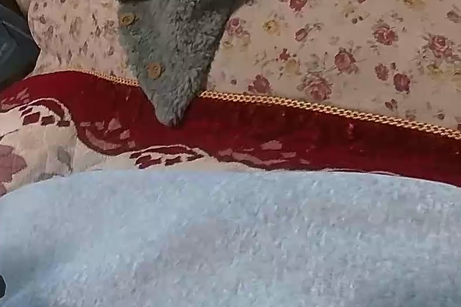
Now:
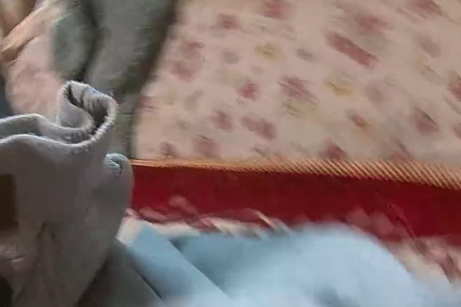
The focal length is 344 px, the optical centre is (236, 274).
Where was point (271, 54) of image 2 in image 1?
[414, 5]
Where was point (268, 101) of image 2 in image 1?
[406, 52]
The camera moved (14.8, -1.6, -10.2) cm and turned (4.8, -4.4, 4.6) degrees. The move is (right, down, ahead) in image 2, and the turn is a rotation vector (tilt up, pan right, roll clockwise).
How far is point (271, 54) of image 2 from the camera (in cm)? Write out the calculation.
Match in image 1: (414, 5)
Lens distortion: too large to triangulate
Depth ≈ 36.1 cm
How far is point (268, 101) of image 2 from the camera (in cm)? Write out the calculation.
Match in image 1: (406, 52)
Lens distortion: too large to triangulate
Depth ≈ 38.8 cm
